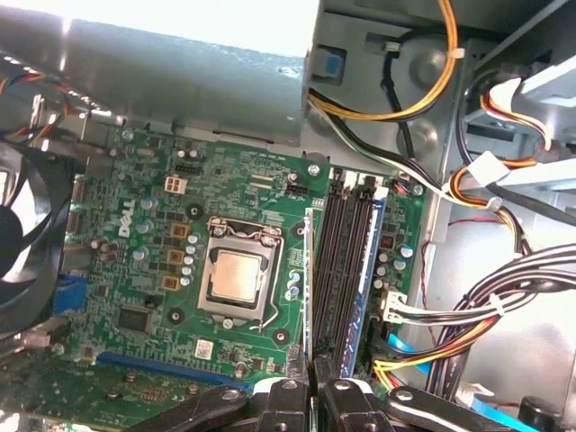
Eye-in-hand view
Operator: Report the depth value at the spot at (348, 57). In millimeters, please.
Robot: 257mm
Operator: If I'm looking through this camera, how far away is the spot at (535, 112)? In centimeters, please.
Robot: 20.7cm
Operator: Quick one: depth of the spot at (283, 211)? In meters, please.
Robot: 0.249m
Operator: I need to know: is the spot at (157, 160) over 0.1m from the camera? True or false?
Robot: true
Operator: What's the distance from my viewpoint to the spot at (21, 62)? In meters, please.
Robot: 0.167m
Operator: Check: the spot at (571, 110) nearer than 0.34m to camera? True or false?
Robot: true
